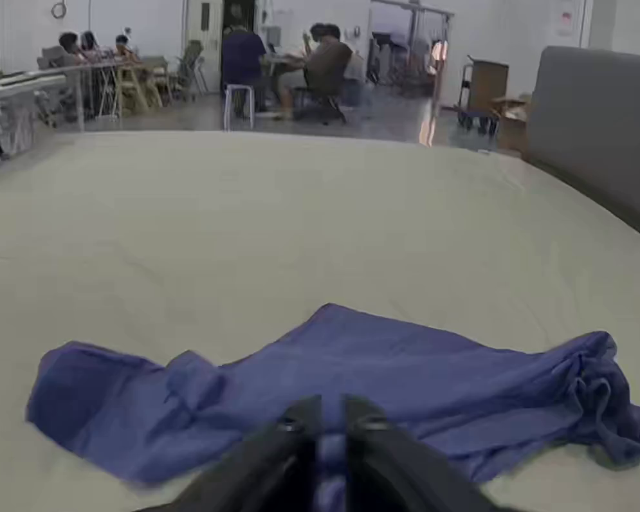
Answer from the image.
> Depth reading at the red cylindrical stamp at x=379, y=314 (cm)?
I can't find the red cylindrical stamp in this picture.
> Compute the depth of the shirt at x=408, y=375 in camera coordinates. [cm]
The shirt at x=408, y=375 appears at a camera distance of 34 centimetres.
